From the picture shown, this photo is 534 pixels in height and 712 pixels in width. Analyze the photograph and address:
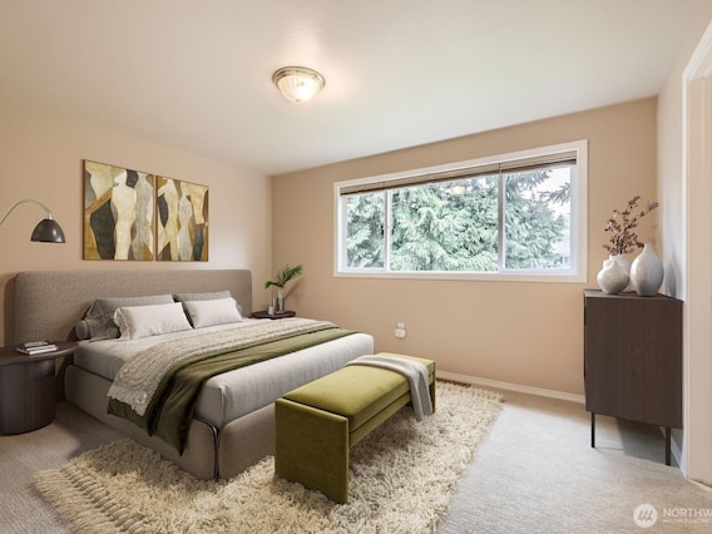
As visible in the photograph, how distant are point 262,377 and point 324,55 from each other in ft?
6.85

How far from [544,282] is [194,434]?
3.07 meters

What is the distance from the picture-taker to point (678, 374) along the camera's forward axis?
6.84 feet

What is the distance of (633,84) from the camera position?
2639 mm

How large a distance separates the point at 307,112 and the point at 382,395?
2417mm

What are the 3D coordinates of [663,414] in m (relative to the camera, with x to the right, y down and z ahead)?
(1.85, 0.89, 2.12)

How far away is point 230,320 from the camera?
12.1 feet

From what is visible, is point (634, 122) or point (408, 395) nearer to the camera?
point (408, 395)

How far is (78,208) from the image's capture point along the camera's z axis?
126 inches

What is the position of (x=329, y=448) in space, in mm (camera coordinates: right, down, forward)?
(-138, 909, 1729)

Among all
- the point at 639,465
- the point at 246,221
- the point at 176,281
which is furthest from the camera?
the point at 246,221

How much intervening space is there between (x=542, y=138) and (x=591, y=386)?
7.25 ft

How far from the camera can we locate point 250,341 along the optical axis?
8.87ft

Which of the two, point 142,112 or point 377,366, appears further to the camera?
point 142,112

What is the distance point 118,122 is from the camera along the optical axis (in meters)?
3.22

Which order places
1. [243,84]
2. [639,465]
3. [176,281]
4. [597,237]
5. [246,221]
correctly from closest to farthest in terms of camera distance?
1. [639,465]
2. [243,84]
3. [597,237]
4. [176,281]
5. [246,221]

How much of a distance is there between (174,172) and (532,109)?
3745 millimetres

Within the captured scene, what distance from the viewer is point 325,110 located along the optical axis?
9.88ft

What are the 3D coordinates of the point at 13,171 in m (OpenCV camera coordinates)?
(-2.85, -0.80, 2.80)

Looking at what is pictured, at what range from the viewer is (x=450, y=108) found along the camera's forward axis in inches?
118

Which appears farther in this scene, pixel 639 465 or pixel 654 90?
pixel 654 90

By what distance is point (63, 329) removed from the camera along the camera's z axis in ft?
9.71

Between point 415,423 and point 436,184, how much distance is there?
2.53 metres
